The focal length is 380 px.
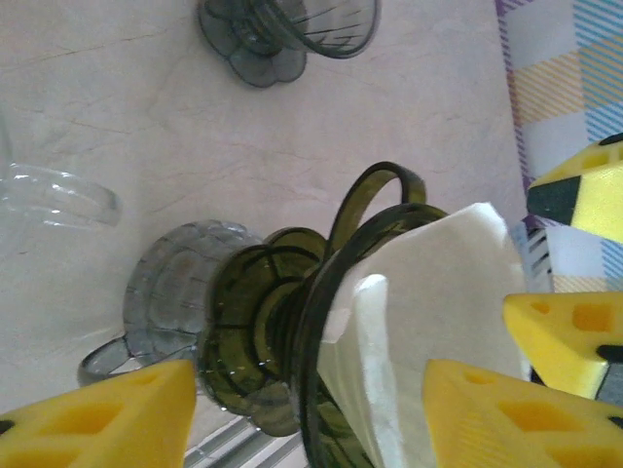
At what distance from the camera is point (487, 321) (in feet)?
0.426

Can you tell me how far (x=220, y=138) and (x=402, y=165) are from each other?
20.8 centimetres

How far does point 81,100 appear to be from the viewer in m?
0.216

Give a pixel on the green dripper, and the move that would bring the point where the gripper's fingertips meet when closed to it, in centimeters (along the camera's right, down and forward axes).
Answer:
(253,331), offset (-2.4, 0.7, 7.6)

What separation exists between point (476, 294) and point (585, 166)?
91mm

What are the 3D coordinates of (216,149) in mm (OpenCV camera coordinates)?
(-63, -60, 269)

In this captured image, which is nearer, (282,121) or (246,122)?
(246,122)

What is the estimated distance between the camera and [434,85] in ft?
1.460

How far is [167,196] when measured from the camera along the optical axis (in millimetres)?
247

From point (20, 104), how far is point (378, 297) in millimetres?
215

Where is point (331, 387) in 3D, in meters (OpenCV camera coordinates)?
(0.007, 0.040, 0.100)

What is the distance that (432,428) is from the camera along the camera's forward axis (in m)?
0.088

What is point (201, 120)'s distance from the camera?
26.2 centimetres

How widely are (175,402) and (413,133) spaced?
394mm

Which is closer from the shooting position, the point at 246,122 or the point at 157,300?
the point at 157,300

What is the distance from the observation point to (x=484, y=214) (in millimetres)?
130

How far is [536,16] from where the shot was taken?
0.571 meters

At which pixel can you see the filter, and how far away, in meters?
(437, 284), 0.117 meters

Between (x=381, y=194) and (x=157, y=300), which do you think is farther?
(x=381, y=194)
